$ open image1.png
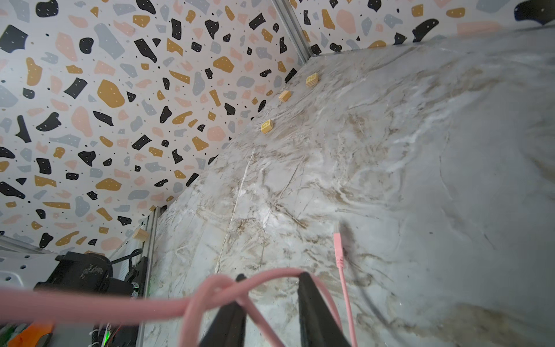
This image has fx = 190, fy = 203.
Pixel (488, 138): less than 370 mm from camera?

Yep

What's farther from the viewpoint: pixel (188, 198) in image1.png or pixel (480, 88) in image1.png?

Farther: pixel (188, 198) in image1.png

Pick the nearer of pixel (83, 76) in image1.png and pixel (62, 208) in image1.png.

Pixel (83, 76) in image1.png sits closer.

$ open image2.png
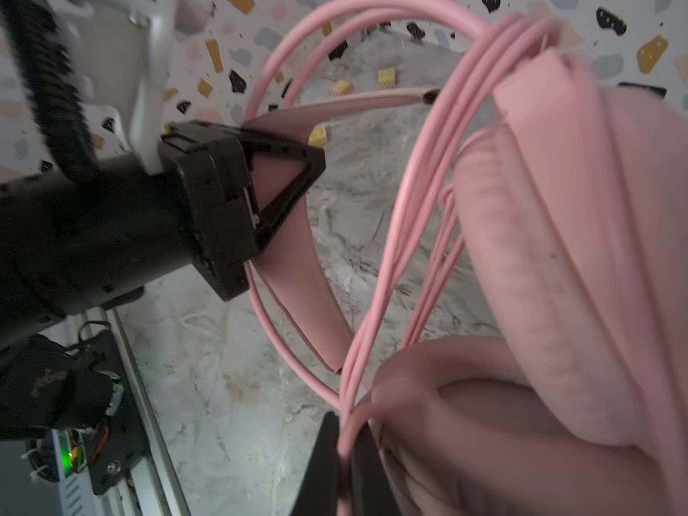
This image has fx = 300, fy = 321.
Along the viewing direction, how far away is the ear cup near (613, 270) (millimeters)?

Maybe 66 mm.

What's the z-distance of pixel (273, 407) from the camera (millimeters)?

About 347 mm.

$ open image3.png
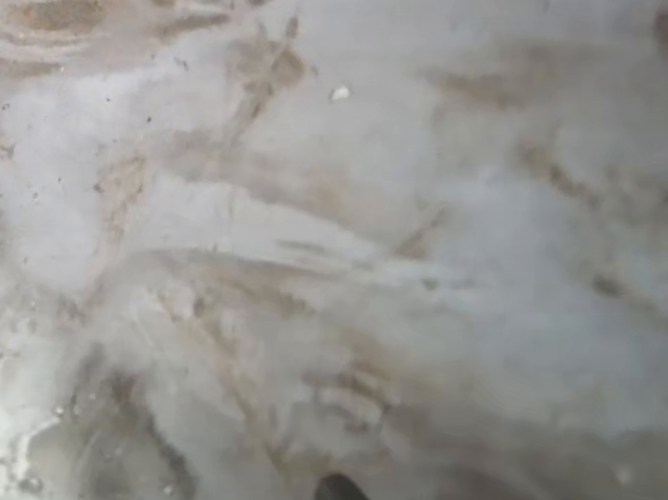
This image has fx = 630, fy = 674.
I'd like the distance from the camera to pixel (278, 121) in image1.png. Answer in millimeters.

519 mm, roughly.

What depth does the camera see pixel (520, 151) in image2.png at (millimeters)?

About 74 mm from the camera.

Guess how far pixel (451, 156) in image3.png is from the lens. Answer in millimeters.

Estimated at 139 mm.

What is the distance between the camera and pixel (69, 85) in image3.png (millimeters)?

That's 142 mm.

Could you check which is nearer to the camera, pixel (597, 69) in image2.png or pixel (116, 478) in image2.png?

Pixel (116, 478) in image2.png, it seems.

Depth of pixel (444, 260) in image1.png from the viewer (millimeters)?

170 mm from the camera.

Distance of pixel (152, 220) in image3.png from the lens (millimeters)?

136 mm or so.

